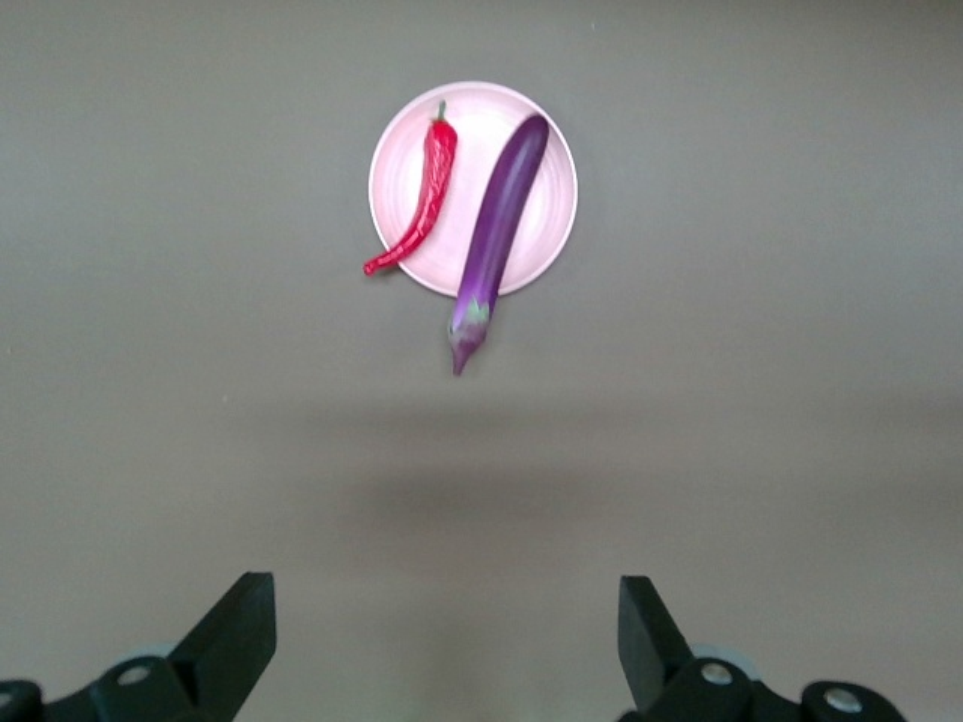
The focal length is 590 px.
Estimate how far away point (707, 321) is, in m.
0.60
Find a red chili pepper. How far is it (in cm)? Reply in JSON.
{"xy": [443, 139], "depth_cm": 54.6}
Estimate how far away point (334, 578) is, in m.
0.64
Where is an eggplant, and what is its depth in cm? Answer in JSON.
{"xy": [516, 166], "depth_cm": 53.1}
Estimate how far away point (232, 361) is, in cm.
59.8
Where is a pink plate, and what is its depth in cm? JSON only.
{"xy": [486, 112], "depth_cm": 55.5}
